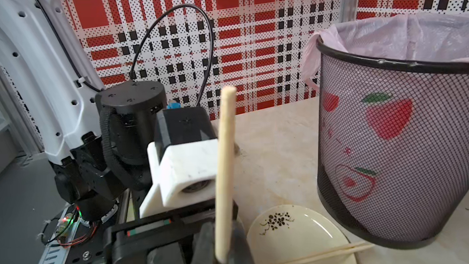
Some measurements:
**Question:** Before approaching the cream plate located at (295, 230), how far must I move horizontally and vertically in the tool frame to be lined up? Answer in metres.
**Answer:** right by 0.125 m; down by 0.237 m

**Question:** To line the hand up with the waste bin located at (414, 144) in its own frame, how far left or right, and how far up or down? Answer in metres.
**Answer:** right by 0.222 m; down by 0.052 m

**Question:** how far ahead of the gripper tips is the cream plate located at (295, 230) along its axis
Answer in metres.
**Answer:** 0.191 m

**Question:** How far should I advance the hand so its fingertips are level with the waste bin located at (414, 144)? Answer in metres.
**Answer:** 0.153 m

